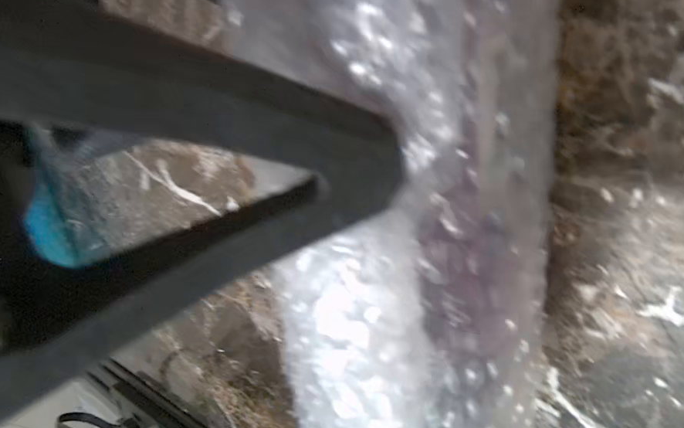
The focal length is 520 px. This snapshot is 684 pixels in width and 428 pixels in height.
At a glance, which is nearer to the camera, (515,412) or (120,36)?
(120,36)

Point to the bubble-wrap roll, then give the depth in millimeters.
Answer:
(460,246), 105 millimeters

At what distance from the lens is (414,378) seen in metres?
0.11

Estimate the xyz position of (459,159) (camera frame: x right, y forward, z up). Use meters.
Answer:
(0.023, 0.097, 0.010)

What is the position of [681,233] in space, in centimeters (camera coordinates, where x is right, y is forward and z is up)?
(8.1, 10.8, -0.4)

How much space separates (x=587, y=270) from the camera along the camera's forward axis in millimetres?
131

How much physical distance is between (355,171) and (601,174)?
0.07m

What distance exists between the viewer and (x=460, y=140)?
9.6 centimetres

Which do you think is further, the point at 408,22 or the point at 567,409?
the point at 567,409

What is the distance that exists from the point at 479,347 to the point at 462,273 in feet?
0.06

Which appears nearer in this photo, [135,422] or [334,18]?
[334,18]

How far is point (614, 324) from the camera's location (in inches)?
5.10

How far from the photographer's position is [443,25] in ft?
0.29

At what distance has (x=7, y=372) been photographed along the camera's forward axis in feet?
0.29

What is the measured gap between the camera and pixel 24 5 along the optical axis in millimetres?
72

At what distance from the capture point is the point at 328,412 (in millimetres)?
124

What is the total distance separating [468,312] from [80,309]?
0.07m

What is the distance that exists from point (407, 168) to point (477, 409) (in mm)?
58
